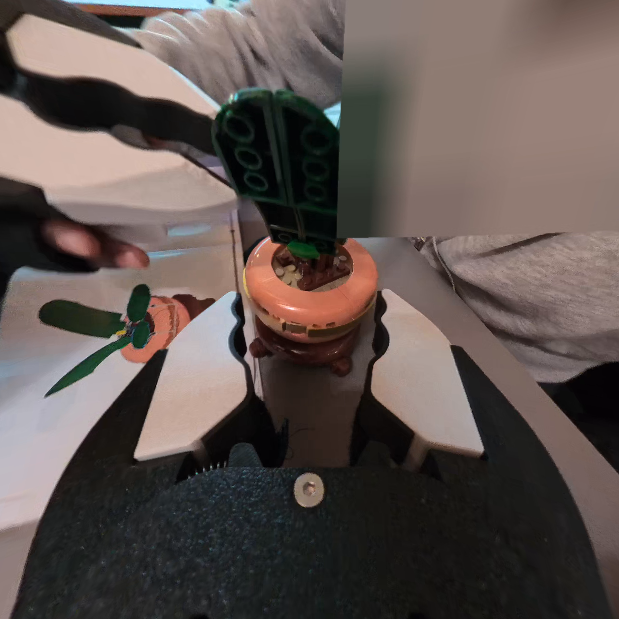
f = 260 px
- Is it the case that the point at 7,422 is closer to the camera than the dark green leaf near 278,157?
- no
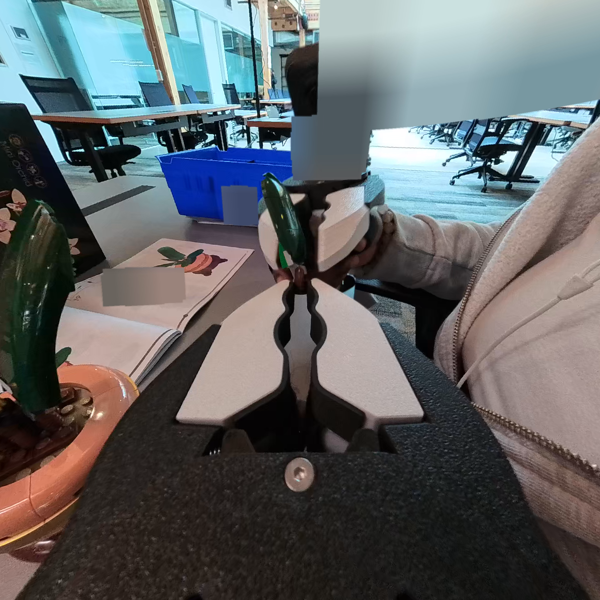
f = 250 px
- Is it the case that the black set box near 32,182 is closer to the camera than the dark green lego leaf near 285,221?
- no
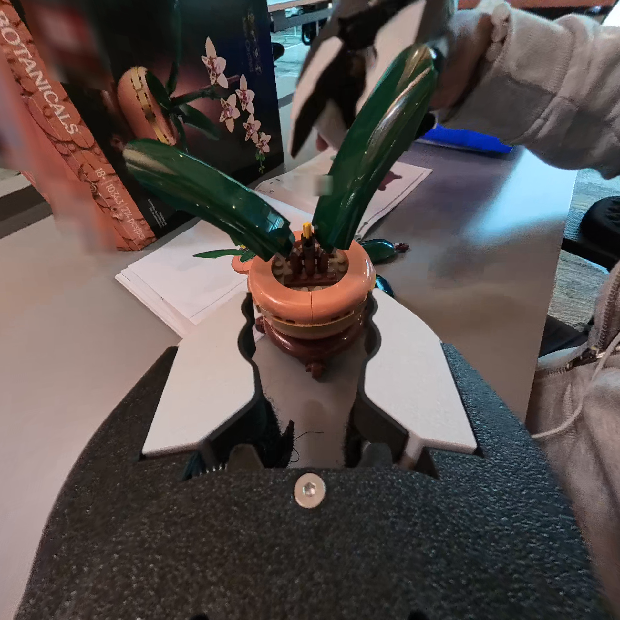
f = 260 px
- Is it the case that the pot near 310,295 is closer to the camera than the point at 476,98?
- yes
